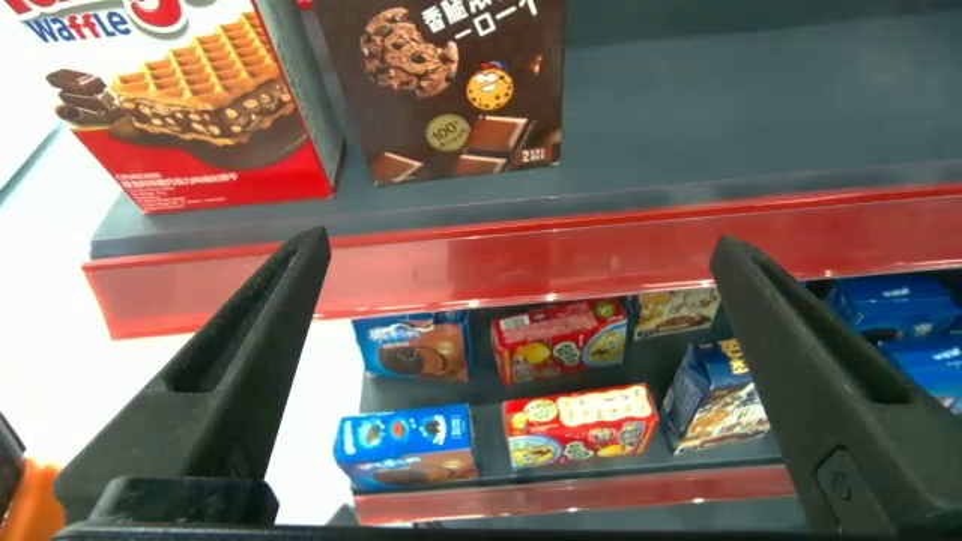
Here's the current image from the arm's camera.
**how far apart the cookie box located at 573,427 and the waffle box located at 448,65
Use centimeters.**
Straight line: 37.1 cm.

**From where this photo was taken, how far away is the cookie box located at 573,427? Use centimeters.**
It's roughly 46.7 cm from the lens.

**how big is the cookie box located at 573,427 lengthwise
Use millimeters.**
I make the cookie box located at 573,427 about 146 mm.

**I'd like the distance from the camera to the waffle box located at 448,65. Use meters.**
Somewhere near 0.188 m.

